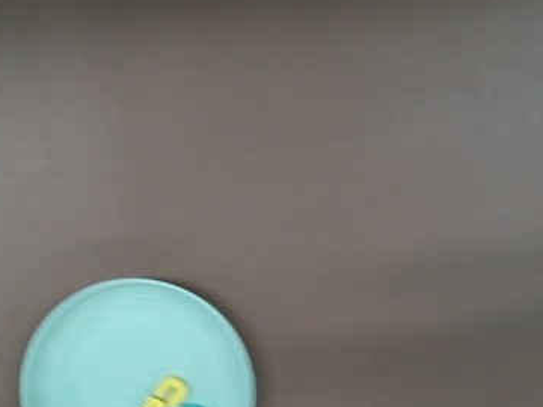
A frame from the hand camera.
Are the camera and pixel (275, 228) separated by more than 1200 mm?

no

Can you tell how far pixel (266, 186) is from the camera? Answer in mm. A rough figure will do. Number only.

514

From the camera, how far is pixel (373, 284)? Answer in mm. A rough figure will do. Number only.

523

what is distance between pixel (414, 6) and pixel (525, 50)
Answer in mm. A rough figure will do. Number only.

103

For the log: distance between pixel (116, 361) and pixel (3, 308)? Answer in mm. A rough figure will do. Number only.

112

